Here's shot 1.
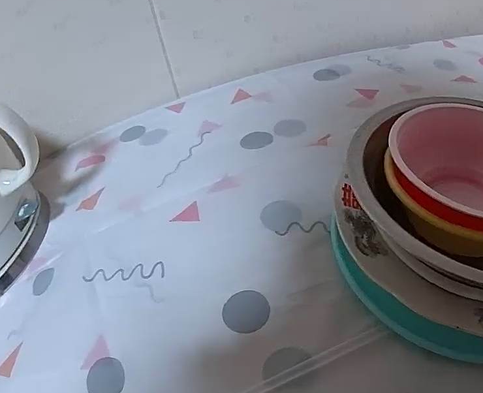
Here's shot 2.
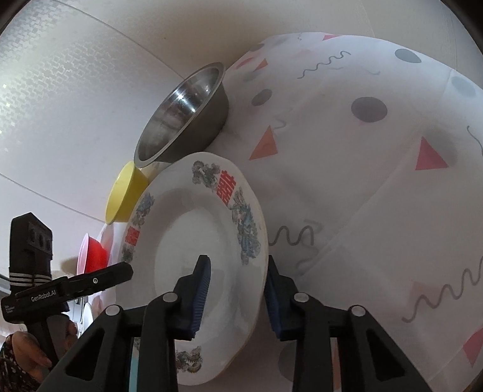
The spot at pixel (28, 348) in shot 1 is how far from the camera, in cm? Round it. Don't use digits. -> twenty-six centimetres
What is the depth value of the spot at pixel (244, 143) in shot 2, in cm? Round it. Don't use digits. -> nineteen centimetres
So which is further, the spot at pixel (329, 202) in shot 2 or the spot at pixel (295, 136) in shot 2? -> the spot at pixel (295, 136) in shot 2
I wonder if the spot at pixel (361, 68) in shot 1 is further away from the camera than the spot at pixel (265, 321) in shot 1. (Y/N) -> Y
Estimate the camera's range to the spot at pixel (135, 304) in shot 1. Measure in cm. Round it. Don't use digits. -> twenty-seven centimetres
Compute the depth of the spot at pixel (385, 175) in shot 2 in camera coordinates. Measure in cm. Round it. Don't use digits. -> ten centimetres
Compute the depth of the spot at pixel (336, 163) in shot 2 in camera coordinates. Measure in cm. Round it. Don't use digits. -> twelve centimetres
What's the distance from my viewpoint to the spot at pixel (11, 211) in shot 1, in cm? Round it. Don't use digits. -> thirty-one centimetres
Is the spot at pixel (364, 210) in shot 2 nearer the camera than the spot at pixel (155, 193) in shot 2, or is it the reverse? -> the spot at pixel (364, 210) in shot 2
